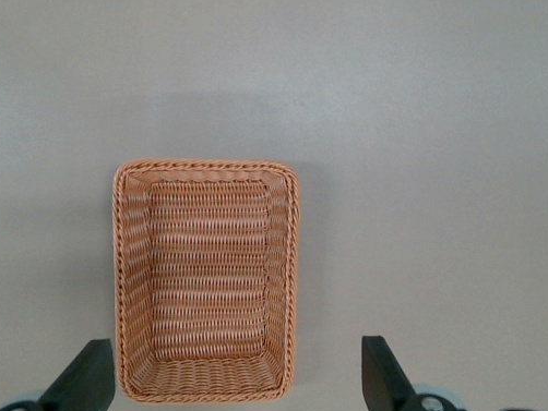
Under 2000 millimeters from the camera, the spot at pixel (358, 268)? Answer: Yes.
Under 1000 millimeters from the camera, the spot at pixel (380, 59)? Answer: Yes.
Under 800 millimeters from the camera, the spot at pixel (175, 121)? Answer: Yes.
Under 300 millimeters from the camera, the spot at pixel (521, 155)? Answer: No.
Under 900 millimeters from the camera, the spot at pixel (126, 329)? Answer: Yes.
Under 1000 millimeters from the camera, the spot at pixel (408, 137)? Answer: Yes.
